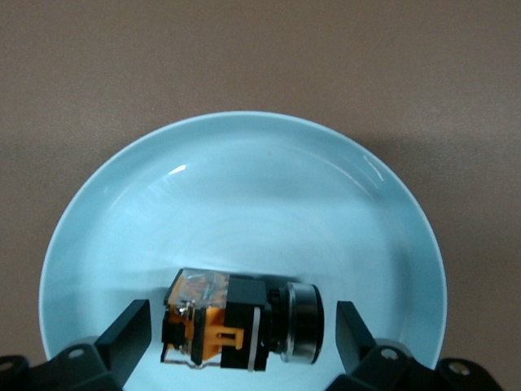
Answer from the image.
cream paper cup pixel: Not in this picture
